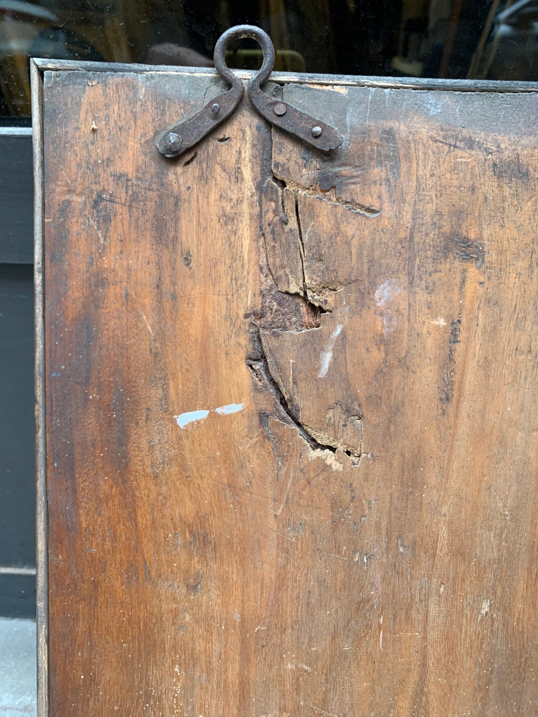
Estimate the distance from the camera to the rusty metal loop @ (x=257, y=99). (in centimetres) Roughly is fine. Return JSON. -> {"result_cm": 34}
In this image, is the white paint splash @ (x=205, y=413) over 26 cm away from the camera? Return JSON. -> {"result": true}
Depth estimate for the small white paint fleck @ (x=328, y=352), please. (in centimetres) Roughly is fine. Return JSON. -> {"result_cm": 36}
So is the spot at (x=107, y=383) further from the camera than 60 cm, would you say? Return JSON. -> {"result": false}
